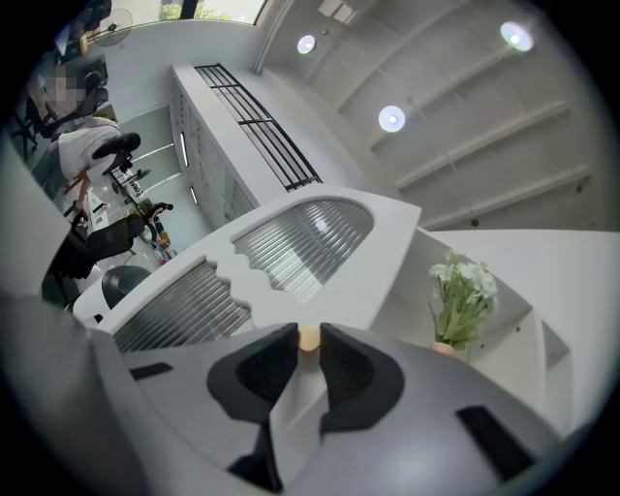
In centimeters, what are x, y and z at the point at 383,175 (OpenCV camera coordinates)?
(203.8, -211.1, 363.1)

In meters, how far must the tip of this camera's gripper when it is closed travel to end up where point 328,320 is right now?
0.04

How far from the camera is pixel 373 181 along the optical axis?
11.142ft

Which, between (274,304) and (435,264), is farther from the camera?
(435,264)

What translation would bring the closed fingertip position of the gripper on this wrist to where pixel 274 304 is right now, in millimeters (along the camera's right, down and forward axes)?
(-33, 6, 46)

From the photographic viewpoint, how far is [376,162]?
3584 mm

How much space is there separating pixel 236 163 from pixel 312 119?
2610 millimetres

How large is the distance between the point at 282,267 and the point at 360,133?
14.902ft

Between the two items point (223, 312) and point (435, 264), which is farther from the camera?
point (435, 264)

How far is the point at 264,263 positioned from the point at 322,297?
0.10m

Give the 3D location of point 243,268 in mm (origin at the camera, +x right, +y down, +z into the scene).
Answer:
(-93, 25, 191)

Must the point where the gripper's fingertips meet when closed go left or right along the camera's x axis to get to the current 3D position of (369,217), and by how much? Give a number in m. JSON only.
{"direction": "right", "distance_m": 0.126}

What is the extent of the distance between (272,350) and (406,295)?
1.372ft

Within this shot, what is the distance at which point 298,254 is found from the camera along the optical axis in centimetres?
22.0

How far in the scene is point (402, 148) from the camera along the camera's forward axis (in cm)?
295.8

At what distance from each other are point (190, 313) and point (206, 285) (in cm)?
4.4

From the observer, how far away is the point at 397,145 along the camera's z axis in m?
2.98

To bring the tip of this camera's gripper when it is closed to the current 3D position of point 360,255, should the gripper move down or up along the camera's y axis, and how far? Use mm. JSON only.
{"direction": "up", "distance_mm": 47}

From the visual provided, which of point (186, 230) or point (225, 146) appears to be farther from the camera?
point (186, 230)

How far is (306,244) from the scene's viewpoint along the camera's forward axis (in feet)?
0.77

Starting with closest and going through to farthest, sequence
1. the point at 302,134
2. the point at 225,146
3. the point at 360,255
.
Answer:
the point at 360,255
the point at 225,146
the point at 302,134

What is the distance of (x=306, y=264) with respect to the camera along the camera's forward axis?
20.6 cm

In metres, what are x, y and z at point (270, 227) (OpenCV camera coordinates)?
(-0.075, -0.044, 0.266)

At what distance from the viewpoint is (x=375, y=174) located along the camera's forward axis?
3.47m

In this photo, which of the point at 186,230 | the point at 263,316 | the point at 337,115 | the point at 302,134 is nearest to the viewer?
the point at 263,316

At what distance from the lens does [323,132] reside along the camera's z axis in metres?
2.94

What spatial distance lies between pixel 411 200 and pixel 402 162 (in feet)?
3.77
